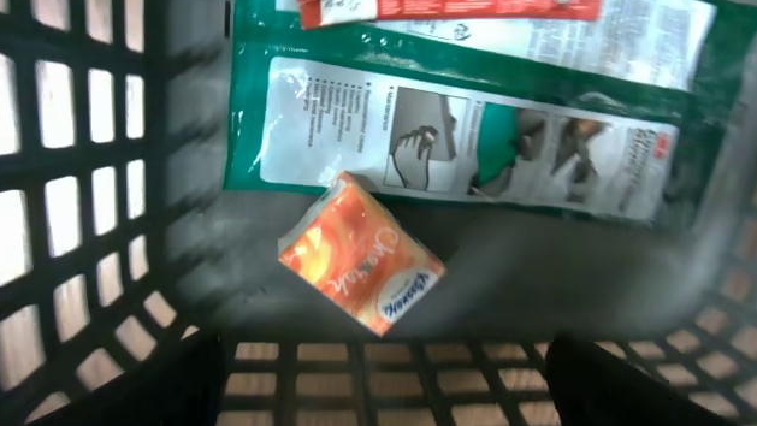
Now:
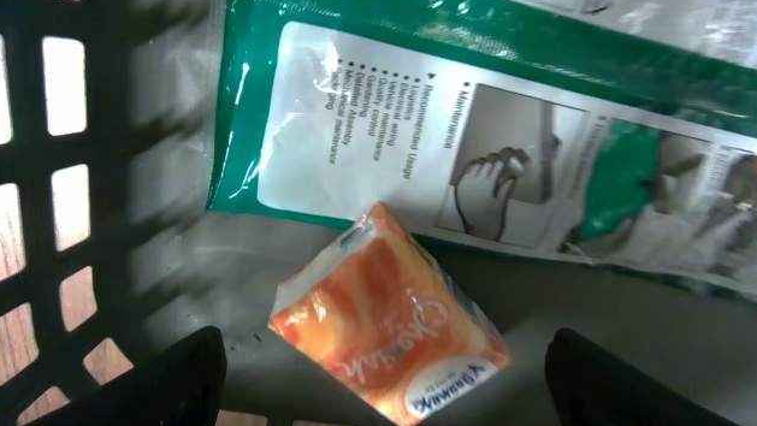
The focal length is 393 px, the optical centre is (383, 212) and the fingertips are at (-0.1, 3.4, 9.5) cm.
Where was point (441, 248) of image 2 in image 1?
[388, 201]
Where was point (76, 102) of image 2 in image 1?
[138, 118]
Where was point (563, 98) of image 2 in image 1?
[453, 91]
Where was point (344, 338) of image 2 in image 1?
[332, 261]
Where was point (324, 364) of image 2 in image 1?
[319, 284]
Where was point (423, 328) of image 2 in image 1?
[383, 247]
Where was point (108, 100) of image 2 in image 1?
[154, 116]
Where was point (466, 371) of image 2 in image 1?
[416, 279]
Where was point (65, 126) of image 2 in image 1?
[133, 133]
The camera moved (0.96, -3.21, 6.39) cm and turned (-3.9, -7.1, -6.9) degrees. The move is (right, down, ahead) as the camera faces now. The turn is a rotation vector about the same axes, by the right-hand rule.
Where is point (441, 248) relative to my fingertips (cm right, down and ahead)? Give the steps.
In image 1: (388, 201)
Lens distortion: small
Corrected for the turn = (388, 201) rotated by (3.9, 7.1, 6.9) degrees = (440, 178)
Shift in y = 178 - 248 = -70 px
Pixels from centre = 178 - 212 = -34 px
Depth = (focal length * move down - pixels from centre * move ahead) / shift = (393 * (-3.21) - (-34) * 6.39) / (-70) = (-1261.53 - (-217.26)) / (-70) = -1044.27 / (-70) = 14.9 cm
Right of the camera = (x - centre x) * depth / focal length = (441 - 383) * 14.9 / 393 = 2.2 cm
Down from the camera = (y - centre y) * depth / focal length = (248 - 212) * 14.9 / 393 = 1.4 cm
From the fingertips = (right, down, depth) - fingertips = (2.2, 1.4, 14.9) - (-0.1, 3.4, 9.5) = (2.3, -2.0, 5.4) cm
Between the fingers? no
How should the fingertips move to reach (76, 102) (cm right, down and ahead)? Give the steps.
In image 1: (138, 118)
Lens distortion: small
Corrected for the turn = (138, 118) rotated by (3.9, 7.1, 6.9) degrees = (211, 71)
Shift in x = 211 - 76 = 135 px
Pixels from centre = 211 - 383 = -172 px
Depth = (focal length * move right - pixels from centre * move ahead) / shift = (393 * 0.96 - (-172) * 6.39) / 135 = (377.28 - (-1099.08)) / 135 = 1476.36 / 135 = 10.9 cm
Right of the camera = (x - centre x) * depth / focal length = (76 - 383) * 10.9 / 393 = -8.5 cm
Down from the camera = (y - centre y) * depth / focal length = (102 - 212) * 10.9 / 393 = -3.1 cm
From the fingertips = (right, down, depth) - fingertips = (-8.5, -3.1, 10.9) - (-0.1, 3.4, 9.5) = (-8.4, -6.5, 1.4) cm
Between the fingers? no
